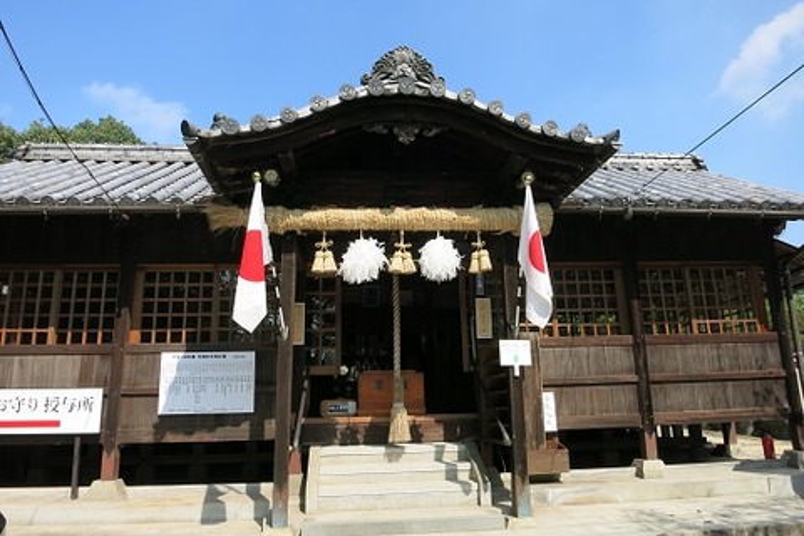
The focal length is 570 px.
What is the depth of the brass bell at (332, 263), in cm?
780.1
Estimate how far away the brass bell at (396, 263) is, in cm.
774.2
